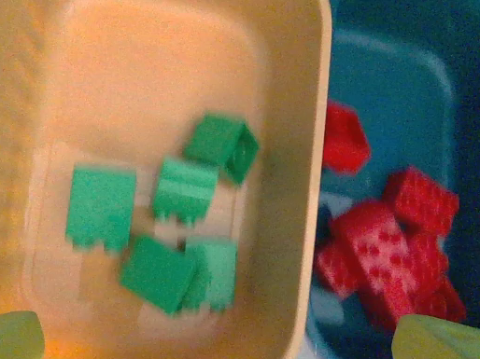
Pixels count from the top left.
Query: How long would the red lego seen at <420, 201> be if I held it up to a ruler?
Result: 5.2 cm.
Query: What's the red lego seen at <420, 201>'s width?
Result: 3.5 cm.
Query: Which one is farther, camera-wise: the green lego seen at <103, 192> or the red lego seen at <420, 201>?
Result: The red lego.
Query: Give your best guess for how wide the green brick seen at <159, 273> is.
Result: 3.6 cm.
Query: width check, the green lego seen at <103, 192> vs 6 cm: is it wider
Result: No.
Query: distance from camera to the green brick seen at <159, 273>?
Result: 19.6 cm.
